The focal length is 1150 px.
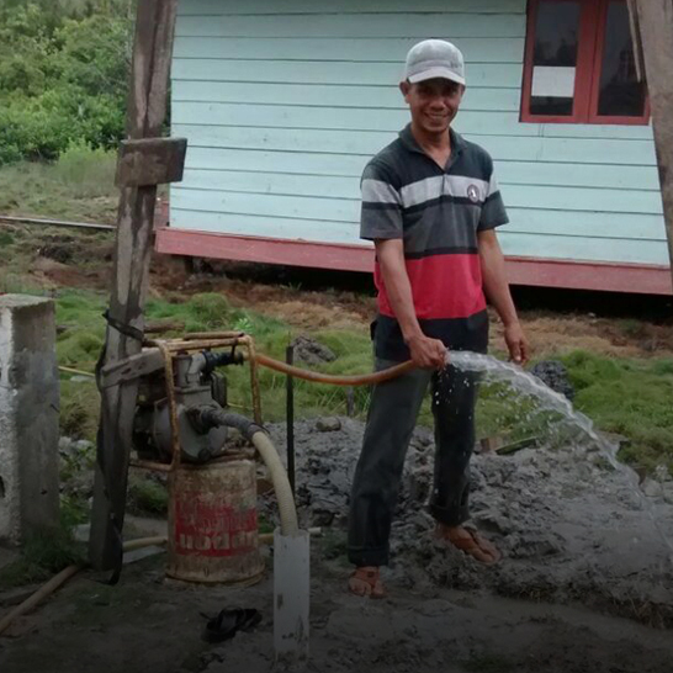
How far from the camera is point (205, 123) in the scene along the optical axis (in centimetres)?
1117

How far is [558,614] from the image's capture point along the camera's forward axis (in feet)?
13.1

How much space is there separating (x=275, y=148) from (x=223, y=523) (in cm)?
732

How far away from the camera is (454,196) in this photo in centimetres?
398

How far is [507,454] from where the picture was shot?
582 centimetres

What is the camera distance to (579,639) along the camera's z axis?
148 inches

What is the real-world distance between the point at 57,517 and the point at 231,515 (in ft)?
3.00

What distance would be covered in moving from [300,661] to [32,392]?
5.34 ft

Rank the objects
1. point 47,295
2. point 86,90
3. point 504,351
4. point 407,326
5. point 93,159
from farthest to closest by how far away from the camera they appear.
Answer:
1. point 86,90
2. point 93,159
3. point 47,295
4. point 504,351
5. point 407,326

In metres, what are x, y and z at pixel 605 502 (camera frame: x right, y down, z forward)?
(1.19, 0.73, 5.09)

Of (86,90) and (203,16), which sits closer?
(203,16)

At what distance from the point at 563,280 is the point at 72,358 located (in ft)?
14.5

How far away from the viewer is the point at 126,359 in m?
3.91

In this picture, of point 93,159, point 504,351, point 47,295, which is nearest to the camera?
point 504,351

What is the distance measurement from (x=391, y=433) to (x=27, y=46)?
2823 cm

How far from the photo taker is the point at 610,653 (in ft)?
12.0

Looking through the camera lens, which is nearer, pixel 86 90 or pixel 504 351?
pixel 504 351

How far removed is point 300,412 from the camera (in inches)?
256

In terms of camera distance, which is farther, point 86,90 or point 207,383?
point 86,90

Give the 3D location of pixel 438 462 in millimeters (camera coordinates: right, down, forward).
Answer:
(386, 480, 4371)

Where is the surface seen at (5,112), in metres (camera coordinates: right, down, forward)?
(-7.67, -5.19, 26.51)

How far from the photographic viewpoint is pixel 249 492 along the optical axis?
4.01 m

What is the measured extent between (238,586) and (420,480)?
123 cm
